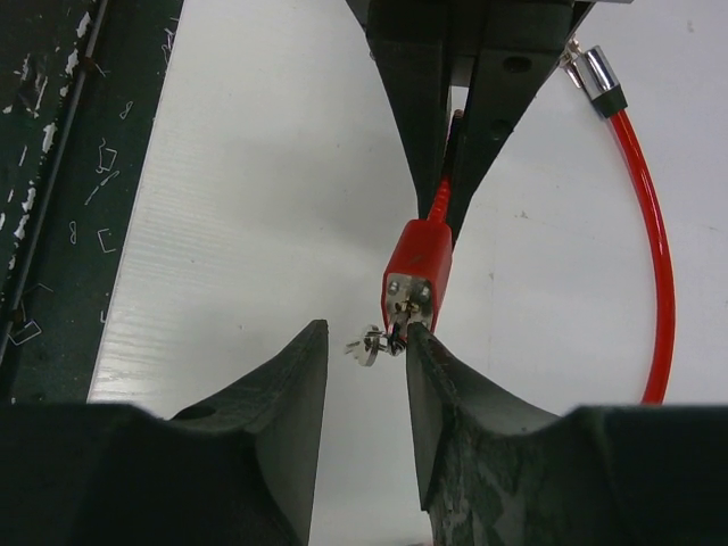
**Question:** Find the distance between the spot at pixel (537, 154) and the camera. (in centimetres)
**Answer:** It's about 36.6 centimetres away.

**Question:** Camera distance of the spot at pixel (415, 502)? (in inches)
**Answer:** 10.7 inches.

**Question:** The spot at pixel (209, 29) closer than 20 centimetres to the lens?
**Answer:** no

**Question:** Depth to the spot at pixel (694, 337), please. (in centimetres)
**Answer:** Somewhere near 40.4 centimetres.

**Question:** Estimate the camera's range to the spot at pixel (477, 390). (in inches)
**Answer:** Roughly 3.5 inches from the viewpoint.

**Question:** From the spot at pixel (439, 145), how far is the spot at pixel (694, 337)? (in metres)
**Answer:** I get 0.377 metres.

